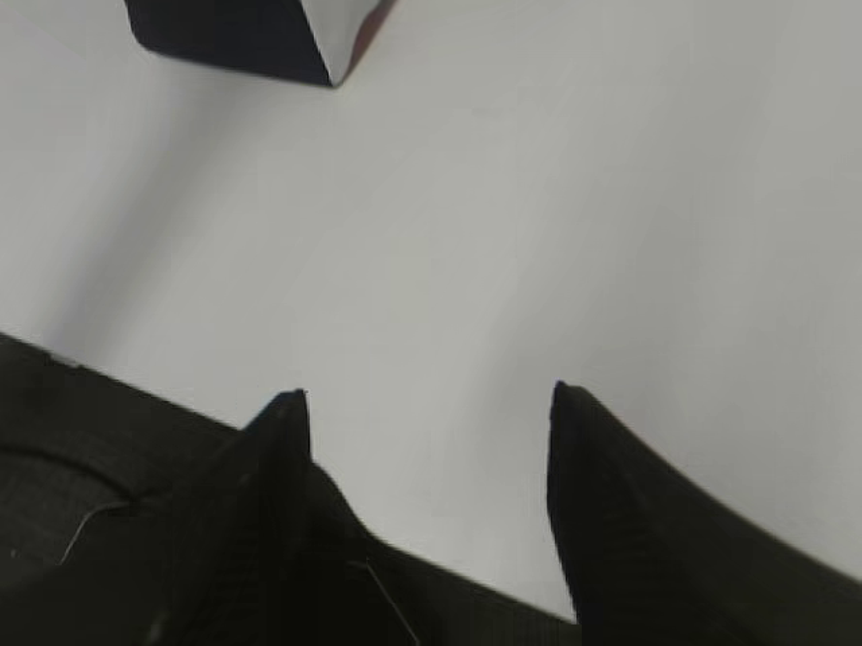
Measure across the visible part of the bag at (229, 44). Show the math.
True span ~ 14.6 cm
Edge pixels: (139, 44), (371, 44)
Span in the image = 371 - 139 = 232 px
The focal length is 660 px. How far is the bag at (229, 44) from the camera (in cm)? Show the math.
Distance from the camera = focal length * true span / span in the image = 660 * 14.6 / 232 = 41.5 cm
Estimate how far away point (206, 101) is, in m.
0.44
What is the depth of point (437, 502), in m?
0.34
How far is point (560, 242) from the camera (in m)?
0.39
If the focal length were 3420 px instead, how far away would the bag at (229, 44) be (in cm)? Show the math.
Distance from the camera = focal length * true span / span in the image = 3420 * 14.6 / 232 = 215.2 cm
